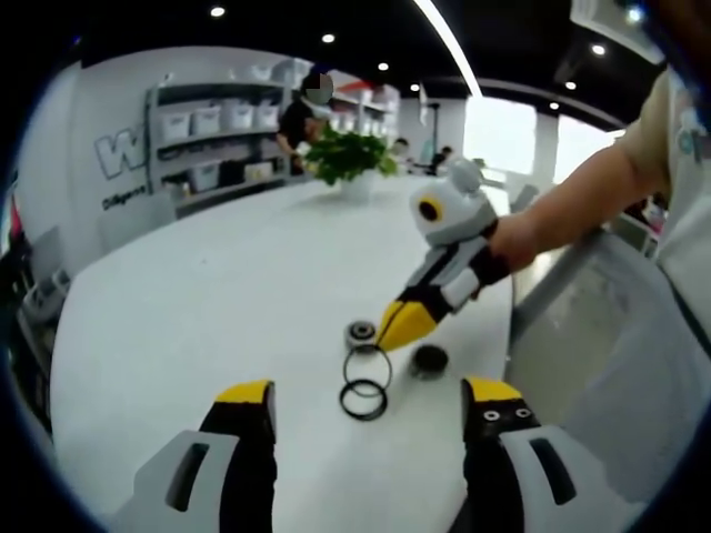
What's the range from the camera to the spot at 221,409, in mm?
Looks like 73 mm.
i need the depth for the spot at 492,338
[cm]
Maybe 27.4 cm.
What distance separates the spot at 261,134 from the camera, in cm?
It's roughly 225.7 cm from the lens.
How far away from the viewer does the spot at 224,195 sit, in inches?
88.3 in or so.
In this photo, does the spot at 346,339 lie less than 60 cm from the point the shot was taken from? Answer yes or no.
Yes.
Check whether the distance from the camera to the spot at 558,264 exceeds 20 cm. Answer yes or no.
Yes.
